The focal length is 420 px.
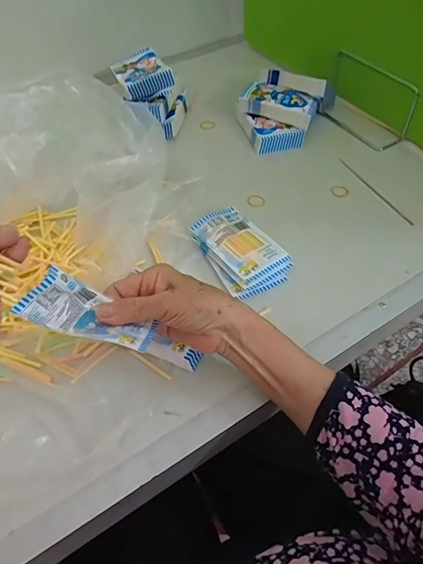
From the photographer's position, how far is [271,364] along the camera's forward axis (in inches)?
13.71

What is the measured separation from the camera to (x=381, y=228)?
0.500 meters

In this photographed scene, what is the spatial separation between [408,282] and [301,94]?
32.7 cm

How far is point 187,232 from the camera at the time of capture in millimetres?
502

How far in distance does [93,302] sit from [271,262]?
19.7 cm

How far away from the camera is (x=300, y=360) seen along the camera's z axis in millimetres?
348

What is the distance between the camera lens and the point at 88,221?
459 millimetres

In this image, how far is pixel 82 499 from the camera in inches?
13.39

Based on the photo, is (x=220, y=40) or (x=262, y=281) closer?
(x=262, y=281)

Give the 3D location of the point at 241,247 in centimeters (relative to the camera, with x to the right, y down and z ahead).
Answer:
(3.4, -3.8, 46.8)

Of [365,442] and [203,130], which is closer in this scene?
[365,442]

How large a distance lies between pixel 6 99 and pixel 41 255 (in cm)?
15.9

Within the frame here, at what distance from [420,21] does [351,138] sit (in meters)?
0.231

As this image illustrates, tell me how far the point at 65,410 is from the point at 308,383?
0.214 meters

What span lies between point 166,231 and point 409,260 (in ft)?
0.915

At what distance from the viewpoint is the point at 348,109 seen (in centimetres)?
64.6

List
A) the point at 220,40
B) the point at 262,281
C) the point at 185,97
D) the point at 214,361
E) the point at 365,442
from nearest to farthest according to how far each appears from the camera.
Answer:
the point at 365,442, the point at 214,361, the point at 262,281, the point at 185,97, the point at 220,40

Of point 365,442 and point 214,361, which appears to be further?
point 214,361

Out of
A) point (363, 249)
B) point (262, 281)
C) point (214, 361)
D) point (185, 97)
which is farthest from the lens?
point (185, 97)

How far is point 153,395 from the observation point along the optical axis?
0.379m

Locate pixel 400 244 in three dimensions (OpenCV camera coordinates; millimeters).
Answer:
(215, -43, 481)

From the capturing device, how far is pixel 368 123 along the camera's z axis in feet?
2.055

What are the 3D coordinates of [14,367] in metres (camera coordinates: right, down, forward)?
(-0.186, 0.081, 0.399)
